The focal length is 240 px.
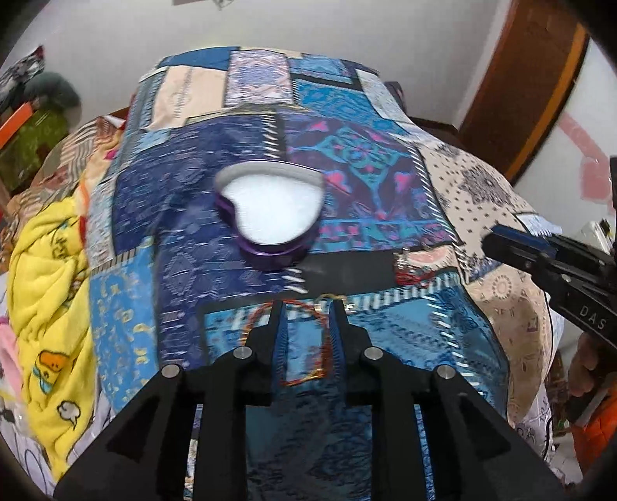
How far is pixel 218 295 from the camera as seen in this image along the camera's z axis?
0.544ft

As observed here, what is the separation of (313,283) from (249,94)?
1.690ft

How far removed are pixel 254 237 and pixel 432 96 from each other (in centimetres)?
209.7

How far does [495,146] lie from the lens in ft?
4.35

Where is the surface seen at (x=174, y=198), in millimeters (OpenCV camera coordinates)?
(-125, -49, 195)

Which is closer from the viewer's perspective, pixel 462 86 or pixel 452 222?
pixel 452 222

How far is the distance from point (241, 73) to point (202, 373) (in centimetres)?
68.8

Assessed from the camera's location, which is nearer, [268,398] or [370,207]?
[268,398]

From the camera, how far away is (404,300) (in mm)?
189

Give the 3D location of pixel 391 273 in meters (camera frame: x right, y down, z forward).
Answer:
(0.074, 0.021, 0.206)

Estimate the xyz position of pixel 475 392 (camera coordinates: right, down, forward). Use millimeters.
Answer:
(52, 44, 51)

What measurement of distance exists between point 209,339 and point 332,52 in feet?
5.22

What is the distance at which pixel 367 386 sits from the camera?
0.07 metres

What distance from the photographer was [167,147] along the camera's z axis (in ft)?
0.75

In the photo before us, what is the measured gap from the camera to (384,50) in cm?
110.1

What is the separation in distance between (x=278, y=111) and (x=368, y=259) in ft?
0.81

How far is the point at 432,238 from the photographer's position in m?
0.25

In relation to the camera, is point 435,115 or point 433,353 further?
point 435,115

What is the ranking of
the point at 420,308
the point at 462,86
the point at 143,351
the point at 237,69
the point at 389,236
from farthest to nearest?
the point at 462,86 > the point at 237,69 > the point at 389,236 > the point at 420,308 > the point at 143,351

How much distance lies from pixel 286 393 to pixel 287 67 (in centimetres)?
73.2

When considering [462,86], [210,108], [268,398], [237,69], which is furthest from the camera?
[462,86]

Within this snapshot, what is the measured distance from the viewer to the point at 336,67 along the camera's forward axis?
0.59 meters

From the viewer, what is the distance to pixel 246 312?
16.1 cm
